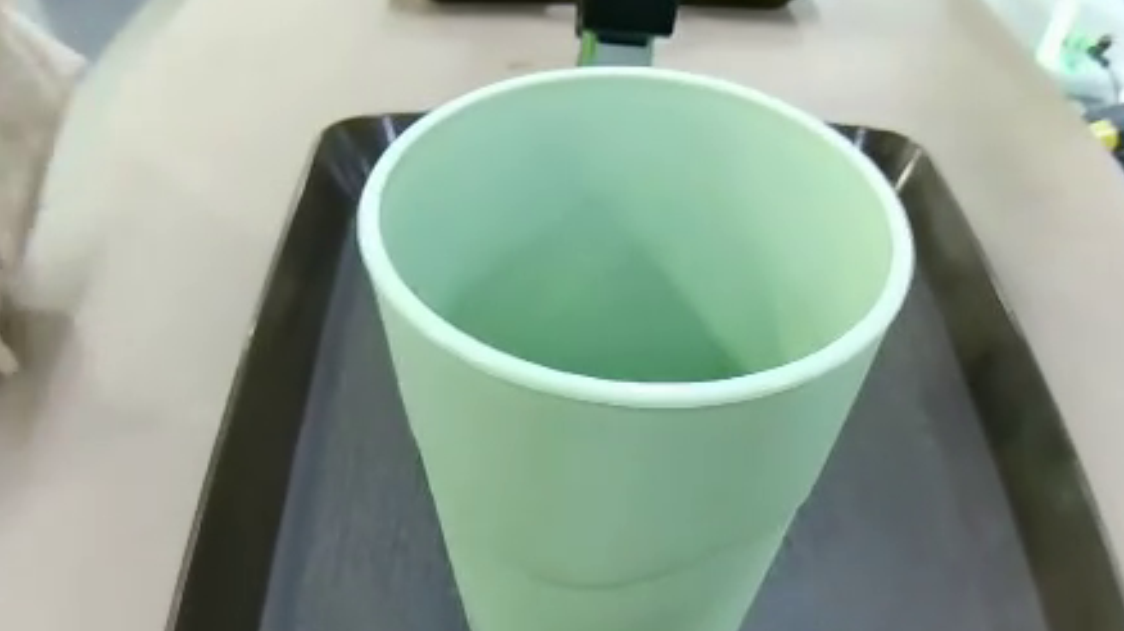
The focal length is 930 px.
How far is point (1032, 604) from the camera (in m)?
0.273
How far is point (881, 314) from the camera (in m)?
0.128
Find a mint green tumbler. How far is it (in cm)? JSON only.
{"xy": [642, 273], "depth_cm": 19.9}
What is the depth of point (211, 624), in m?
0.257
